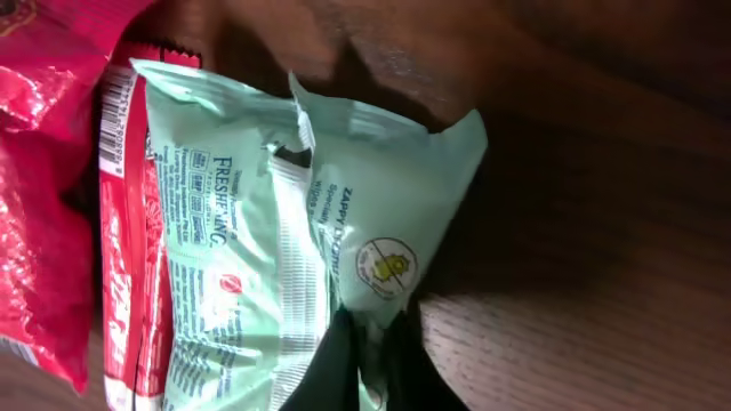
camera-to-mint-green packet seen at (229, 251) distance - 102mm.
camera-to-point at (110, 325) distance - 133mm.
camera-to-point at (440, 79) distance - 87mm.
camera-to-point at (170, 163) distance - 101mm.
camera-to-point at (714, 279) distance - 80mm.
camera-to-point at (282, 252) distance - 99mm.
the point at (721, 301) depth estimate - 81mm.
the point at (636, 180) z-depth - 80mm.
